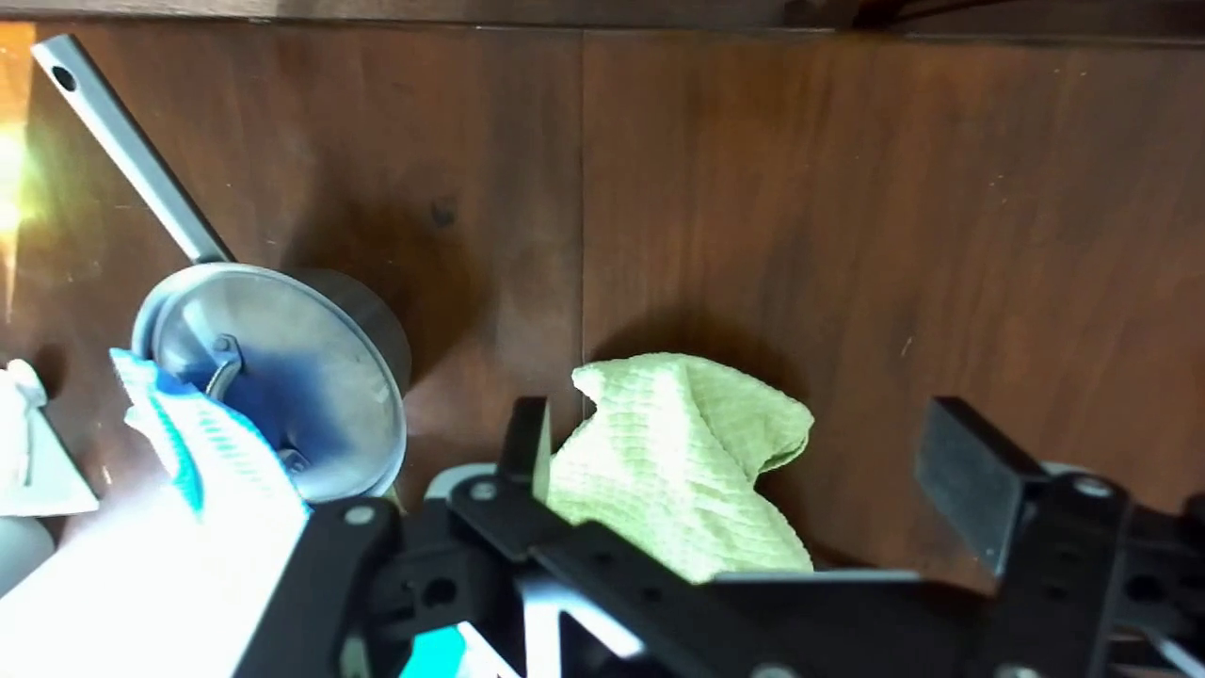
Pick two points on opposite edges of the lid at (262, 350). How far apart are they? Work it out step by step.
Physical size ≈ 18.2 cm
Edge pixels: (175, 274), (393, 465)
Size in the image = √((393 - 175)² + (465 - 274)²) = 290 px
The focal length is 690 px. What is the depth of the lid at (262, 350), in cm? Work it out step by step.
Depth = focal length · physical size / size in the image = 690 · 18.2 / 290 = 43.3 cm
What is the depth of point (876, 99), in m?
0.40
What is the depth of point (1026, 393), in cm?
46.6
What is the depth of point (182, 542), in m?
0.66
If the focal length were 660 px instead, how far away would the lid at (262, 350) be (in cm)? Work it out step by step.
Depth = focal length · physical size / size in the image = 660 · 18.2 / 290 = 41.4 cm
